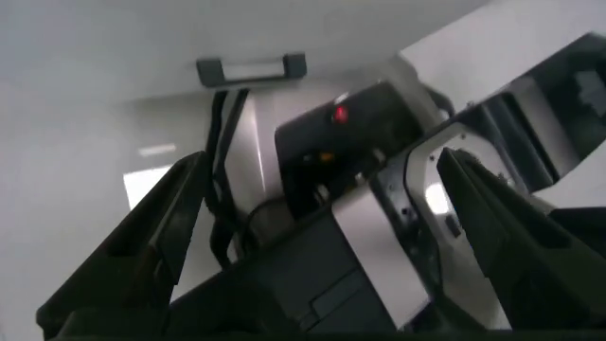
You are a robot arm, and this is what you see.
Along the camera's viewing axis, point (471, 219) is 10 centimetres out.
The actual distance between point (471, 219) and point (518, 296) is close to 3 centimetres.
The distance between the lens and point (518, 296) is 8 centimetres.
